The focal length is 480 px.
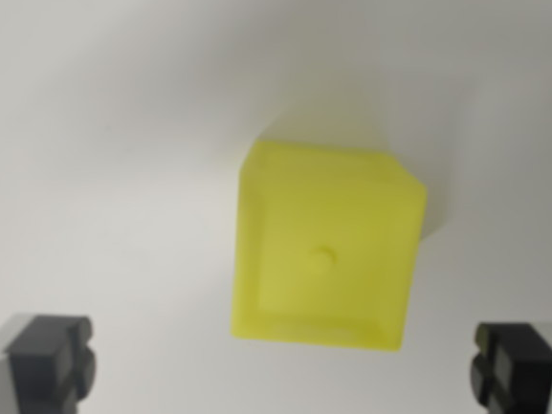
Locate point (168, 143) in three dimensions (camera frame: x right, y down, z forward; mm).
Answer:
(-42, -25, 190)

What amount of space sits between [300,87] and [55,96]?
0.306ft

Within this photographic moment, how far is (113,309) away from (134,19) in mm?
119

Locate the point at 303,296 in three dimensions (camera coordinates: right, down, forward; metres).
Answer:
(0.009, 0.028, 0.150)

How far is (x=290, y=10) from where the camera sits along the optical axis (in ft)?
0.576

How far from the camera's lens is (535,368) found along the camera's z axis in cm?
9.1

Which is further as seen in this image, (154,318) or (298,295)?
(154,318)

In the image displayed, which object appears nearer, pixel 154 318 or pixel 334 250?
pixel 334 250

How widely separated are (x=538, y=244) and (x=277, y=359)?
12.1cm

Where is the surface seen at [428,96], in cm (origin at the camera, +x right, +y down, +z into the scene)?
(5.8, -4.2, 18.3)

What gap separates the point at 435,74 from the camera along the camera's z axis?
0.592ft

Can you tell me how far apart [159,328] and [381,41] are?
0.491 ft

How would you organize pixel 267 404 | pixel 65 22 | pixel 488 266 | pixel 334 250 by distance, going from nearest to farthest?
pixel 334 250 → pixel 65 22 → pixel 488 266 → pixel 267 404

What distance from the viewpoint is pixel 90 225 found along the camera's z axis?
0.659 ft

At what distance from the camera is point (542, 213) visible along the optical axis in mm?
195

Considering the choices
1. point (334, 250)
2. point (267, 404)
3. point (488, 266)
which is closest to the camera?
point (334, 250)

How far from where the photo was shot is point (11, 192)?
0.198m

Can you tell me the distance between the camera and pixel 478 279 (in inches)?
8.02

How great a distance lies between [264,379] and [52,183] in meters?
0.124

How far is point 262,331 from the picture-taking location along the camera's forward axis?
0.501ft

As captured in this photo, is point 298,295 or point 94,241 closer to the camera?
point 298,295

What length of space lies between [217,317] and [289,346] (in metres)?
0.034

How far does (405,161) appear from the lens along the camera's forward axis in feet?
0.623
